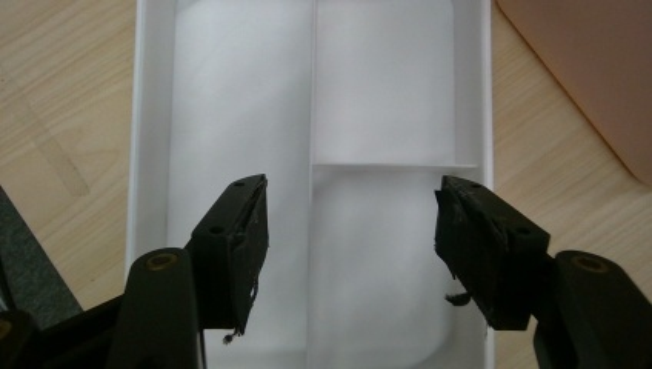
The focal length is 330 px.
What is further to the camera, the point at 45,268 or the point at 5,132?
the point at 45,268

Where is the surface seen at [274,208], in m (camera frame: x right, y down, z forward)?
(-0.027, 0.012, 0.172)

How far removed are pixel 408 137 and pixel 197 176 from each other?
0.365 feet

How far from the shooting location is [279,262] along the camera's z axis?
0.17 m

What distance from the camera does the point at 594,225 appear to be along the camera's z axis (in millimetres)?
172

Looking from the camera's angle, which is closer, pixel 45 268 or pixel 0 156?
pixel 0 156

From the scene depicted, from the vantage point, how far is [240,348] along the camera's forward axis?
16.8 centimetres

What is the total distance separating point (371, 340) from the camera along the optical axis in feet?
0.55

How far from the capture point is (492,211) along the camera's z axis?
0.08m

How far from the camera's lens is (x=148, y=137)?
0.15 metres

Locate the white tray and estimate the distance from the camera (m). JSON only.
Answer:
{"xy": [149, 116], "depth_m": 0.156}

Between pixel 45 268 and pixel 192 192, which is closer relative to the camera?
pixel 192 192

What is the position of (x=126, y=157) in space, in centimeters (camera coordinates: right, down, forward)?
(-10.4, -1.4, 17.3)

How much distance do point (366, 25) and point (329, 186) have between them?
8.8 cm

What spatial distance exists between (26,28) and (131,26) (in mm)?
55

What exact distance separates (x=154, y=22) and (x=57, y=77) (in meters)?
0.06

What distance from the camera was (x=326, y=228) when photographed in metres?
0.17

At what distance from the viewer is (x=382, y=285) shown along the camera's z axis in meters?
0.17
